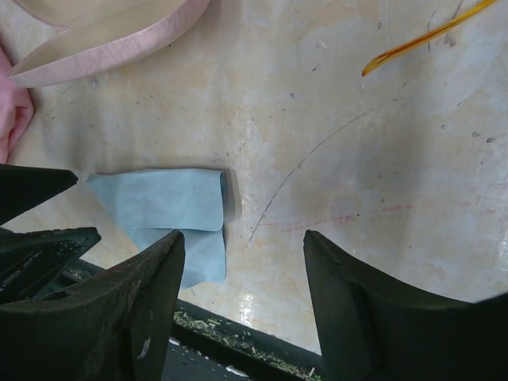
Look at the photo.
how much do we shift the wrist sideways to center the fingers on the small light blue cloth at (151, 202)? 69 mm to the left
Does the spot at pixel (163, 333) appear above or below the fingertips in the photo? below
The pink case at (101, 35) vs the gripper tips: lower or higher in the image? higher
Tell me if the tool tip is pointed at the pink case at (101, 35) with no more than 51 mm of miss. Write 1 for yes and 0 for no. 0
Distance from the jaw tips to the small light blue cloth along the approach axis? 56 mm
